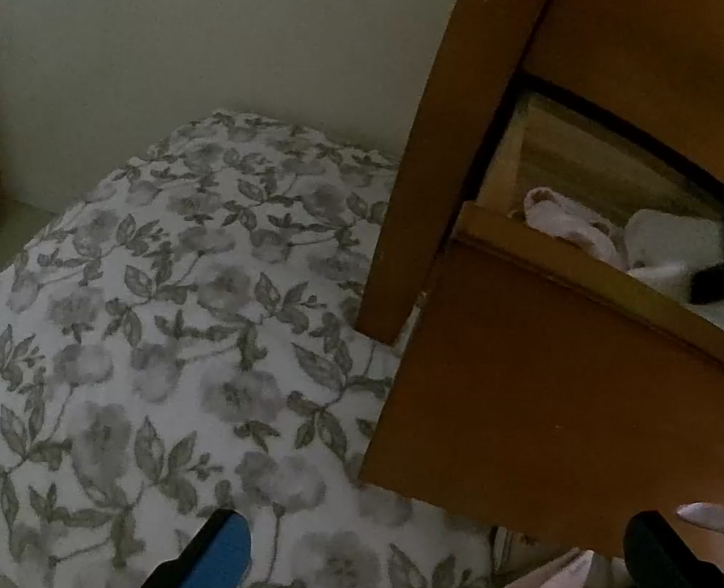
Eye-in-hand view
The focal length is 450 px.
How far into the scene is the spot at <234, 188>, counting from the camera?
560 millimetres.

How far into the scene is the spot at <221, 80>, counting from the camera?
712 millimetres.

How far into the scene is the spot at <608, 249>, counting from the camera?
213 millimetres.

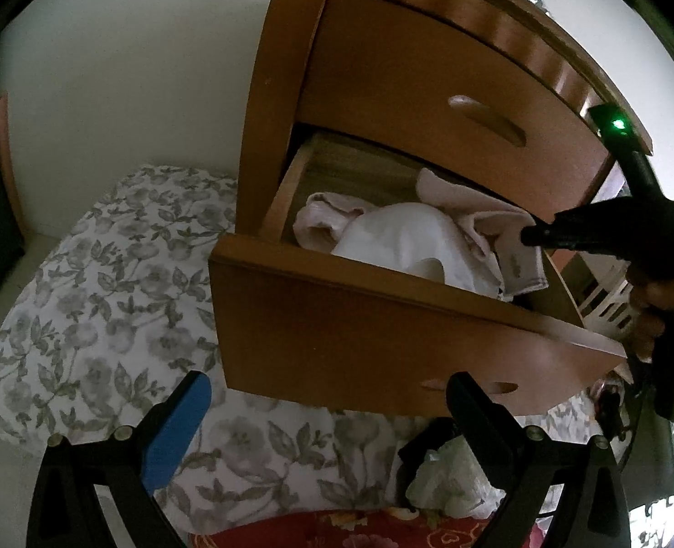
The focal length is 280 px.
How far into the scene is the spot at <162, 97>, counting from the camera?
495 millimetres.

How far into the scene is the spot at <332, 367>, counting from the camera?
163 millimetres.

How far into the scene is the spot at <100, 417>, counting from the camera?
218 millimetres.

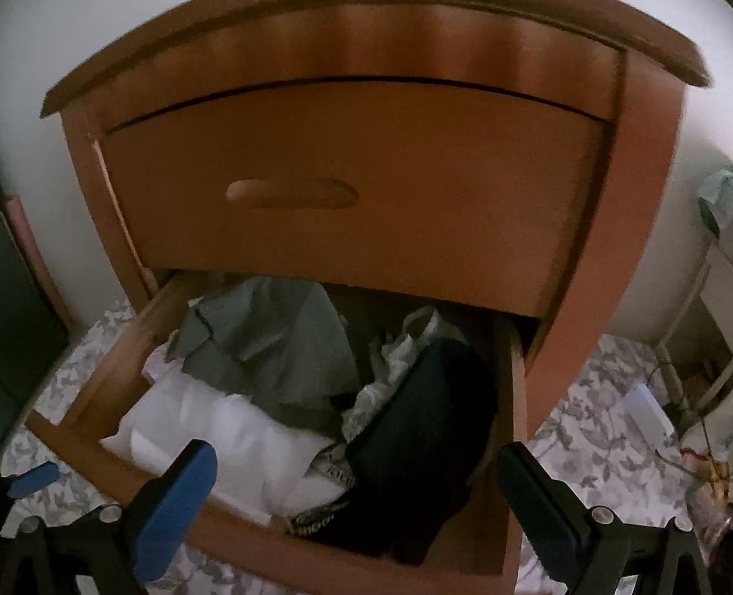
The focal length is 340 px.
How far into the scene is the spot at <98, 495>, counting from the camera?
326 millimetres.

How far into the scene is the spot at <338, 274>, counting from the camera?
250 millimetres.

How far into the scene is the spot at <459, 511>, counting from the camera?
207 millimetres.

